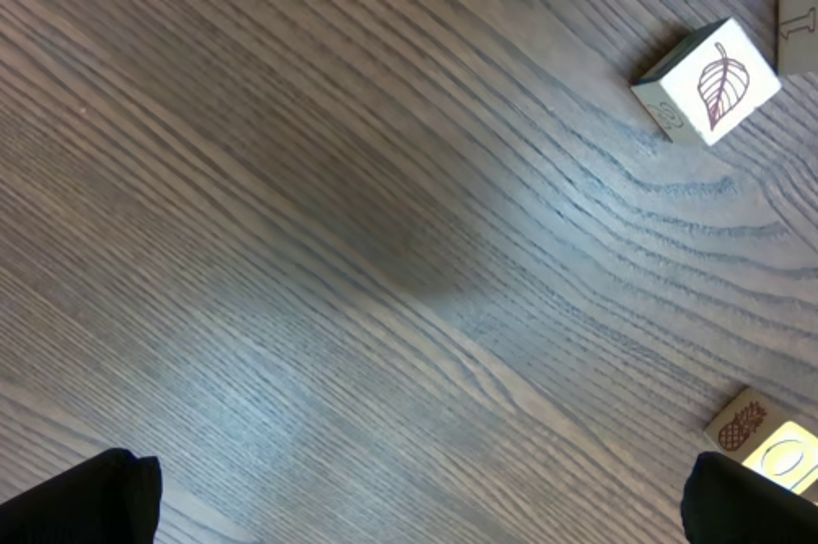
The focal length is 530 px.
Left or right: where is the wooden cube at pixel <709, 83> relative to the jaws? Reply in plain English.
Should be right.
Looking at this photo, what's the depth of the wooden cube at pixel <709, 83>? In m, please. Reply in plain English.
0.18 m or so.
need to line the fingers up with the number block at pixel <752, 430>, which way, left or right? Reply in plain English.
From what I can see, right.
how far ahead of the gripper tips is the number block at pixel <752, 430> along its axis
In m, please. Reply in plain English.
That'd be 0.11 m.
